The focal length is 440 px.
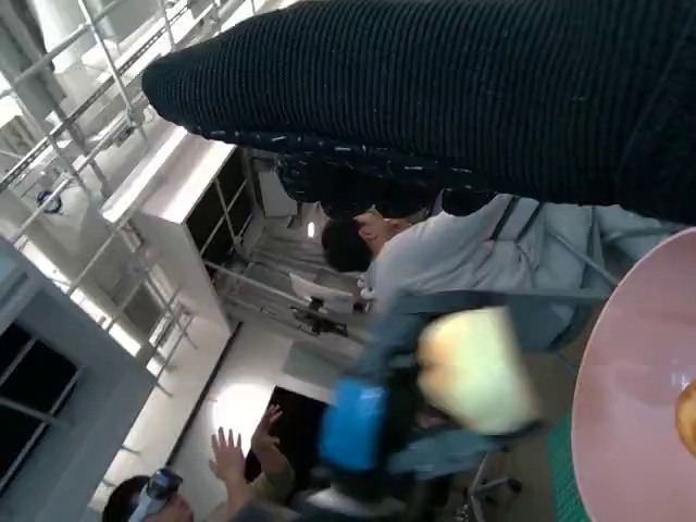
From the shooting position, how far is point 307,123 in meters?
0.080

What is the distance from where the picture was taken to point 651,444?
0.281 m

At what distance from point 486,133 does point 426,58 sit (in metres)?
0.016

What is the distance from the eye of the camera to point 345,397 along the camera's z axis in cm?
17.8

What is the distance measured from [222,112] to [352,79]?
0.026 m

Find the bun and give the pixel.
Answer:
(473,370)

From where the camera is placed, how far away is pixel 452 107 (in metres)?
0.072

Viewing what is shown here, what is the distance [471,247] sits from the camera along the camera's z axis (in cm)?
101.2

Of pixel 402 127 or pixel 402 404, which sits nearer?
pixel 402 127

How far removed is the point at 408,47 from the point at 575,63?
0.026 meters

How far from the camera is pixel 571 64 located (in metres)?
0.065

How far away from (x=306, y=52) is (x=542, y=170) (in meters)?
0.045

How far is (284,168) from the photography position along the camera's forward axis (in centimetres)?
10.3

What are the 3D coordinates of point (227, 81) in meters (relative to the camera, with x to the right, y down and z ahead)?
(-0.022, -0.033, 0.081)

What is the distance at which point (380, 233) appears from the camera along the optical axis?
1.231 meters

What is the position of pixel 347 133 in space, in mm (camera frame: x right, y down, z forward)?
(0, -23, 79)

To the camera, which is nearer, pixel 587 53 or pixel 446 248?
pixel 587 53

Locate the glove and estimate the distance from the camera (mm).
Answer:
(457,99), 71 mm

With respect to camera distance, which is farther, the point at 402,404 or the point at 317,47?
the point at 402,404
